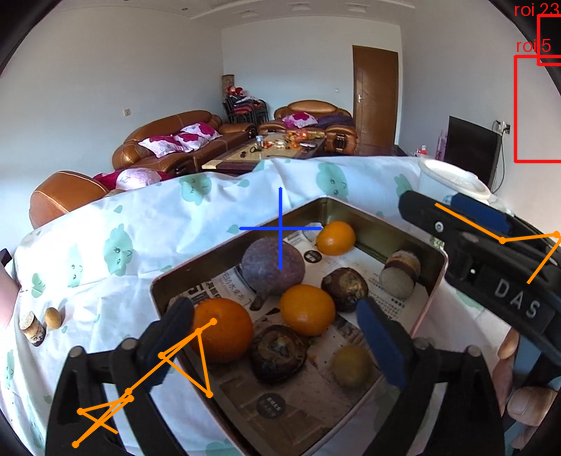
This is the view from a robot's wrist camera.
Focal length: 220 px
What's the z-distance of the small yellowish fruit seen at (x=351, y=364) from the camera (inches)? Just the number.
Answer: 4.4
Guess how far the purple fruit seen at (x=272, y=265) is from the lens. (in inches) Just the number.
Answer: 6.0
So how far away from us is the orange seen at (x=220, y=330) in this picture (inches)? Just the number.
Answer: 4.8
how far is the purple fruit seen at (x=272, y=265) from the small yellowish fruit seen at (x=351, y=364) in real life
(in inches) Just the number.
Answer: 3.5
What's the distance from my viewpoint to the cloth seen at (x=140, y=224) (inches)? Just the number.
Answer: 8.6
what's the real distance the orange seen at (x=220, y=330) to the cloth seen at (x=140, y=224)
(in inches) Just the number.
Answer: 6.9
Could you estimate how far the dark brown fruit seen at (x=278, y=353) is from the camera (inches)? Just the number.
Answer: 4.6
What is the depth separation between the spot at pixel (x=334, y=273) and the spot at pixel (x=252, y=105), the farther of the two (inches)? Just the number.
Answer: 124.0
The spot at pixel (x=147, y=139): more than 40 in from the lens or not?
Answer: yes
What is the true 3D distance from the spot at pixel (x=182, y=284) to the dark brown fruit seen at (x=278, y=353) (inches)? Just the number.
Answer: 3.8
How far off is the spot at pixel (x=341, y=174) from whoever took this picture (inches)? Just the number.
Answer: 10.4
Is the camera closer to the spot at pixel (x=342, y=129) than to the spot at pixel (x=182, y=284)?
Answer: no
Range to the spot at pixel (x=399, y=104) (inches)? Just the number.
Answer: 118.0
